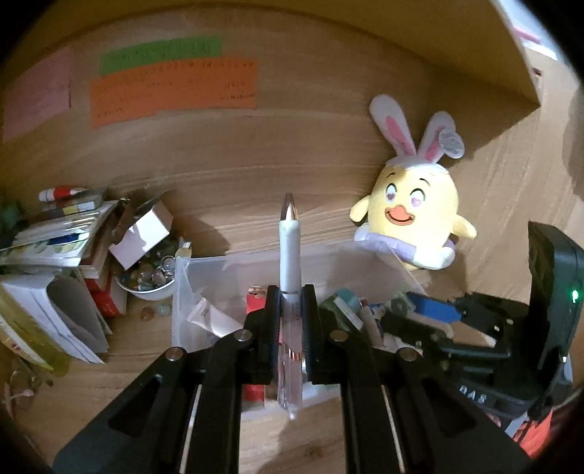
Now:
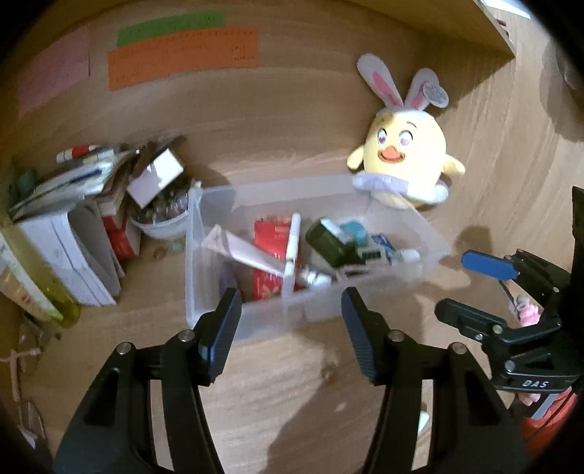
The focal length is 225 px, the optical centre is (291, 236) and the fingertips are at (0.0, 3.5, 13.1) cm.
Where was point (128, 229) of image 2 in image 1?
[113, 289]
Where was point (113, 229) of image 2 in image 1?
[97, 291]
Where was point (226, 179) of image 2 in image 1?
[219, 233]
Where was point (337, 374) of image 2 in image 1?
[323, 452]
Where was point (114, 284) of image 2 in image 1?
[102, 344]
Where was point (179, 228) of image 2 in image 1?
[166, 294]
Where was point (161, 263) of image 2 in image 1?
[149, 324]
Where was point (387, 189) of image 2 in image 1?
[393, 253]
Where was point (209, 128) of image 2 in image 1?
[200, 177]
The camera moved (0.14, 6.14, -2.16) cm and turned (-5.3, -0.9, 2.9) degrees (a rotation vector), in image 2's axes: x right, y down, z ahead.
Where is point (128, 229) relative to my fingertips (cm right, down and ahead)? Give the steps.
Match in image 1: (113, 289)
Lens distortion: too large to triangulate
Depth by eye: about 22.2 cm
Right of the camera: about -20.0 cm
Down from the camera: about -0.8 cm
From the fingertips = (right, down, depth) - fingertips = (-20.0, -0.8, 22.2) - (0.0, 3.5, 13.1) = (-20.0, -4.3, 9.1) cm
Would the fingertips close on that exact spot? no
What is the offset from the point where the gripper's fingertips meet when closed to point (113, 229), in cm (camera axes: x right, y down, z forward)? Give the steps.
Match in image 1: (97, 291)
Lens distortion: too large to triangulate
Depth by eye: about 20.2 cm
Right of the camera: about -20.9 cm
Down from the camera: about -0.7 cm
From the fingertips = (right, down, depth) - fingertips = (-20.9, -0.7, 20.2) - (0.0, 3.5, 13.1) = (-20.9, -4.2, 7.1) cm
Would the fingertips close on that exact spot? no
